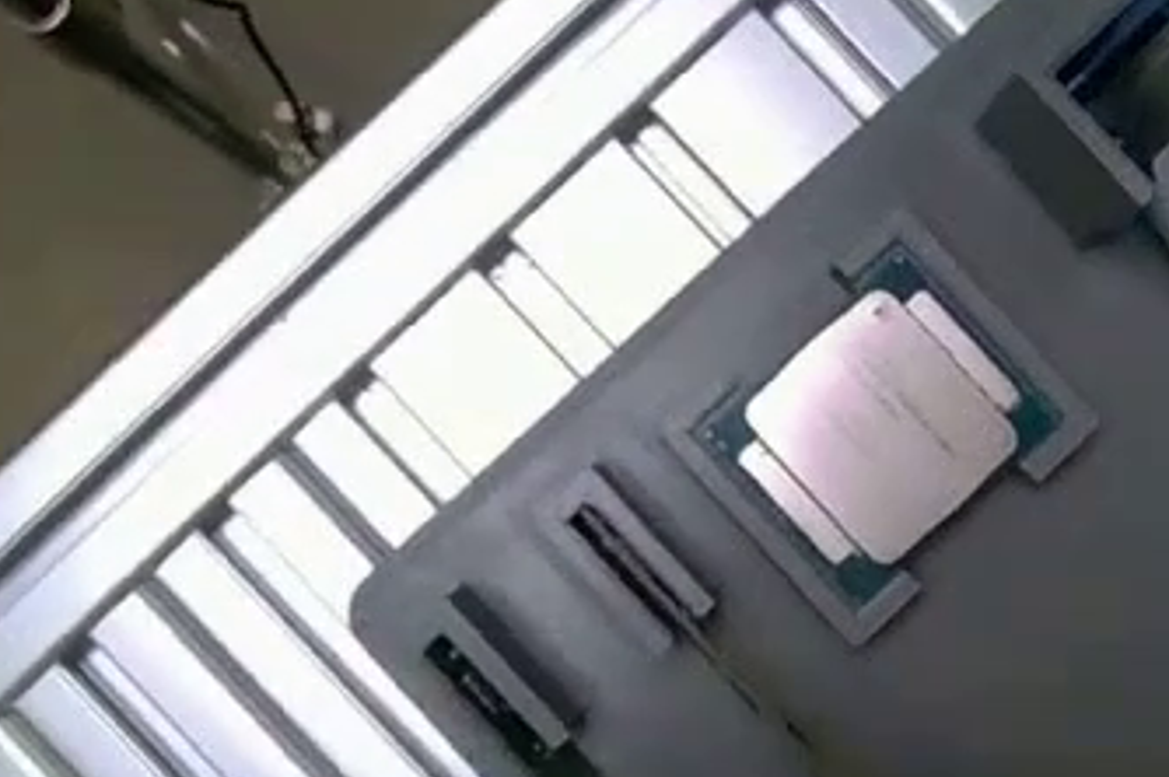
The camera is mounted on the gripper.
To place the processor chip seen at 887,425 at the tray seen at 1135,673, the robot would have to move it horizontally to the right in the image.
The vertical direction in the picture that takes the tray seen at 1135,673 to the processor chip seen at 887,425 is up.
